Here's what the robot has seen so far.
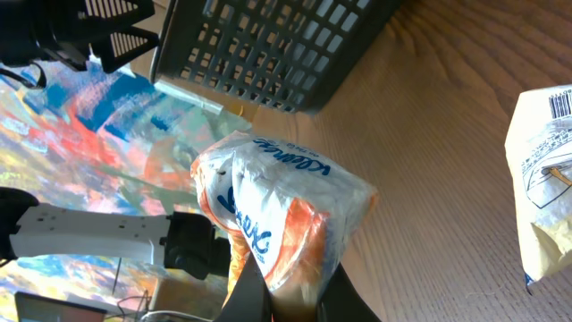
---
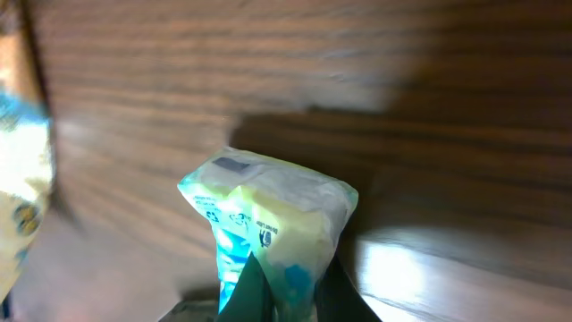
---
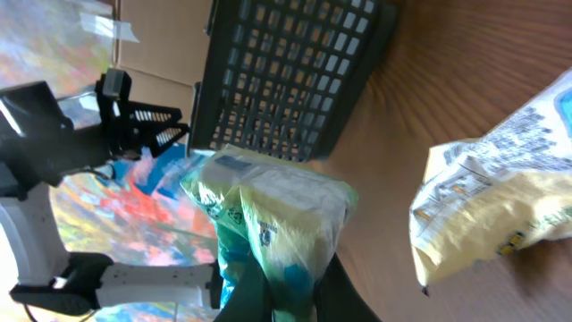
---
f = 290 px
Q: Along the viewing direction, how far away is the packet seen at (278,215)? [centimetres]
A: 7.5cm
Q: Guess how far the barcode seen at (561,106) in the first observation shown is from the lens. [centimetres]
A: 15.7cm
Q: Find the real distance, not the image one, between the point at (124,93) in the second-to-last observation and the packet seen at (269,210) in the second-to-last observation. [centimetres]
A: 8.8cm
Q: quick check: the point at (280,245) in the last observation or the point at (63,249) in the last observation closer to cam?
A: The point at (280,245) in the last observation
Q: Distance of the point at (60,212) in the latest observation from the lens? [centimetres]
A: 117.1cm
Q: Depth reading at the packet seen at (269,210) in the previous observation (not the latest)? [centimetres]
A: 7.7cm
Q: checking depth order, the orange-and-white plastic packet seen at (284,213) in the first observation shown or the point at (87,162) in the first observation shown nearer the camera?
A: The orange-and-white plastic packet seen at (284,213) in the first observation shown
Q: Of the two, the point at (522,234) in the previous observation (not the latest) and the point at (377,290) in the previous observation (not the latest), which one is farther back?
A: The point at (377,290) in the previous observation (not the latest)
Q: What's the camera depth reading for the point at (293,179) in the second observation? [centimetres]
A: 8.6cm
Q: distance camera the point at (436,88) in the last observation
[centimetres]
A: 31.6cm
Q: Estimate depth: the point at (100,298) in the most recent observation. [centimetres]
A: 51.6cm
